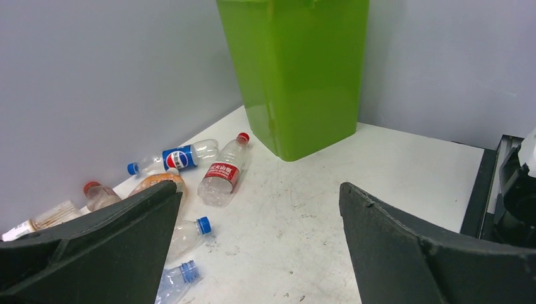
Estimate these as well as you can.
<question>Measured side to side, is the bottle near [218, 183] larger than 3 in?
A. No
B. Yes</question>
<answer>A</answer>
<question>Any idea how far the bottle near [218, 183] is from the lime-green bin near [296, 38]?
A. 27 in
B. 125 in
C. 59 in
D. 13 in</question>
<answer>D</answer>
<question>What's the distance from my viewpoint to the bottle near [218, 183]?
A. 23 in
B. 42 in
C. 75 in
D. 13 in</question>
<answer>A</answer>
<question>From this vantage point, how far off is the lime-green bin near [296, 38]?
A. 13 in
B. 8 in
C. 20 in</question>
<answer>C</answer>
